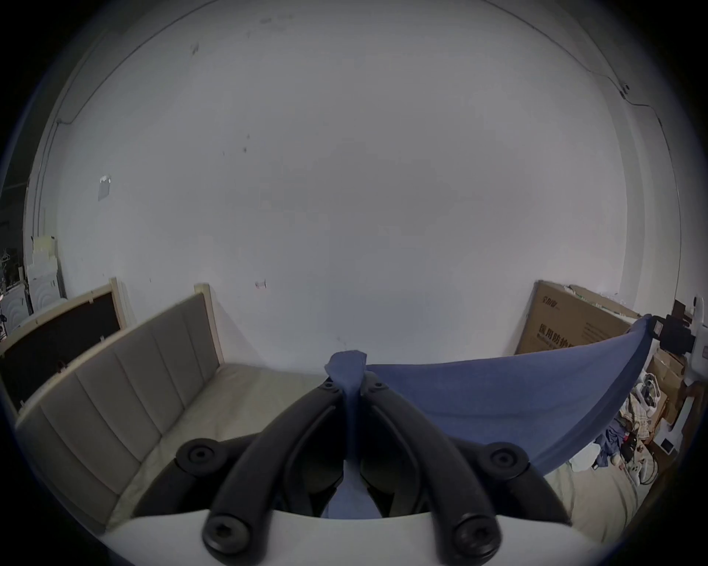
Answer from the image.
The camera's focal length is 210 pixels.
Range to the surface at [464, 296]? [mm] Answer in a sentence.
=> The surface at [464, 296] sits 796 millimeters from the camera.
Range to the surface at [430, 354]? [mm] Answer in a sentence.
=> The surface at [430, 354] sits 867 millimeters from the camera.
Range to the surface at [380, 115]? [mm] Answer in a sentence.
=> The surface at [380, 115] sits 614 millimeters from the camera.
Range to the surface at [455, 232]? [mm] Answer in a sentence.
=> The surface at [455, 232] sits 728 millimeters from the camera.
